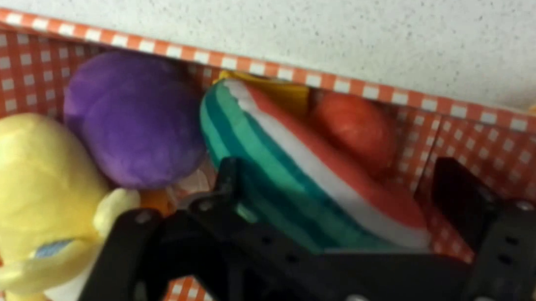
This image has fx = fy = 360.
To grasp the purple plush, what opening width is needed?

About 5.8cm

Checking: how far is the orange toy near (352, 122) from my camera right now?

About 18.1cm

